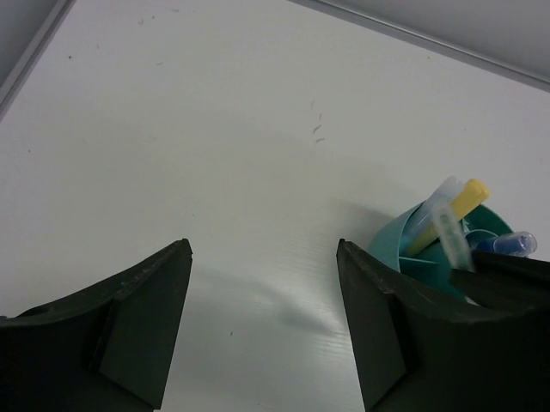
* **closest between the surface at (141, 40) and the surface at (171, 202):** the surface at (171, 202)
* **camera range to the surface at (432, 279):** 321mm
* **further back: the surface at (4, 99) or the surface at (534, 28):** the surface at (534, 28)
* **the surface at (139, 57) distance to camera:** 433mm
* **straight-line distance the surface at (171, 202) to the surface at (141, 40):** 234mm
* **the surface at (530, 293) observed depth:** 138mm
